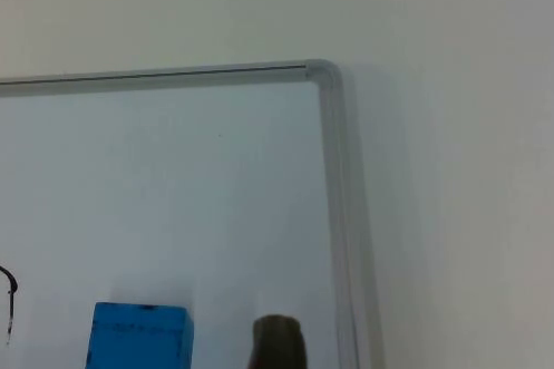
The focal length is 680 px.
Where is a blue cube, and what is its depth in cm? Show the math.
Pixel: (138, 362)
Endpoints: (88, 351), (190, 360)
Apparent size = sqrt((190 - 88)^2 + (360 - 351)^2) = 102 px
Actual size ≈ 5.6 cm
Distance from the camera = focal length * actual size / apparent size = 680 * 5.6 / 102 = 37.3 cm
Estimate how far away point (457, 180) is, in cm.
43.9
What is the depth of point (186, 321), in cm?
37.4
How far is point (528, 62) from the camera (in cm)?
47.2
